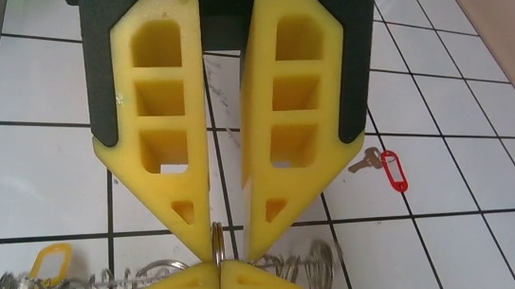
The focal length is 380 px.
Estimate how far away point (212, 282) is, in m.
0.078
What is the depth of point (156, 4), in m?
0.082
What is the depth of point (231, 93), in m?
0.397
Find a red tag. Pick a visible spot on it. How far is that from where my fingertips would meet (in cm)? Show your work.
Where the fingertips would meet: at (220, 283), depth ≈ 9.3 cm
Red tag: at (393, 167), depth ≈ 41.0 cm
Forward = object depth - fingertip depth = 41.0 - 9.3 = 31.7 cm
Right of the fingertips ≈ 19.7 cm
Down from the fingertips ≈ -1.0 cm
Straight-line distance = √(forward² + right² + down²) = √(31.7² + 19.7² + (-1.0)²) = 37.3 cm
